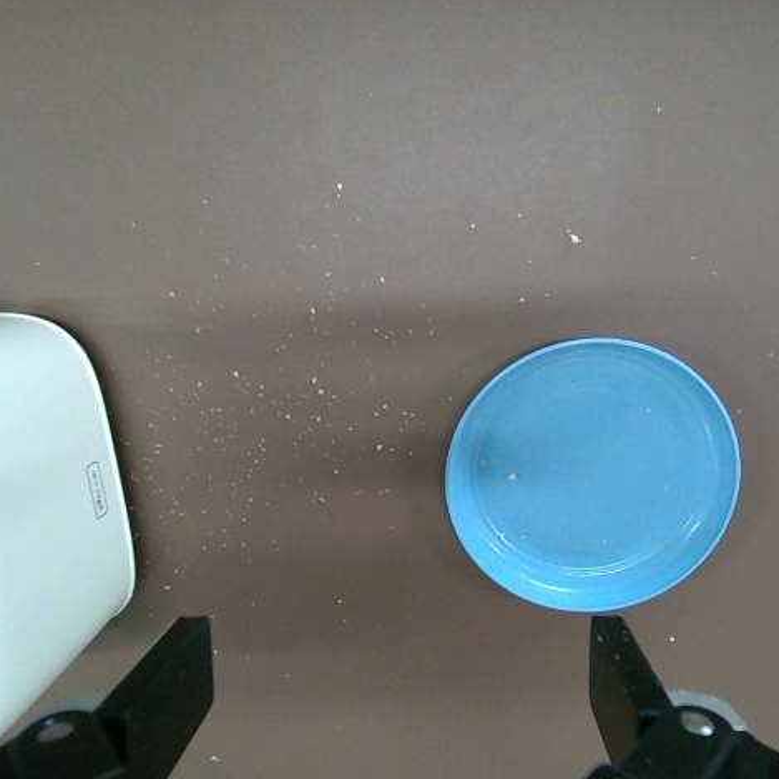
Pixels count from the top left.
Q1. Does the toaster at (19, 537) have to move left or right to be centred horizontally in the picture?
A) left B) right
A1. B)

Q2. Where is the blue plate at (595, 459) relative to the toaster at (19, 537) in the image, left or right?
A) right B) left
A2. A)

